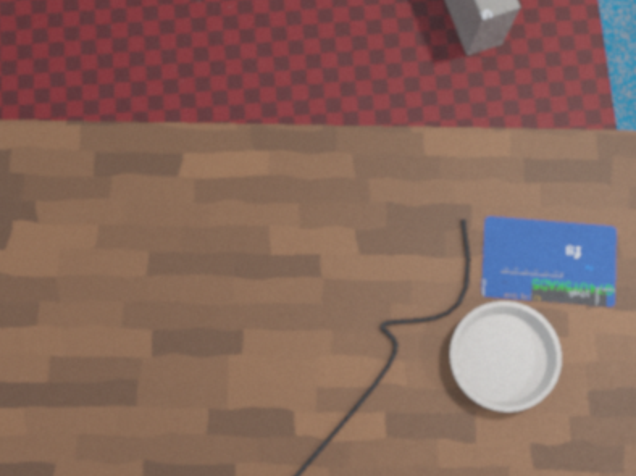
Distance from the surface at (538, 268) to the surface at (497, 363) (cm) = 7
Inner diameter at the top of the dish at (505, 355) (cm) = 6
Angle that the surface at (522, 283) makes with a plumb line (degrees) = 90
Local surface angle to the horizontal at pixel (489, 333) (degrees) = 0
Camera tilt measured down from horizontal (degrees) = 75
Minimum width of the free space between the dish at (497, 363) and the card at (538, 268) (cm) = 1
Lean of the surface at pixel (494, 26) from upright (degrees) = 0
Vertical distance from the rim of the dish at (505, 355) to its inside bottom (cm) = 1
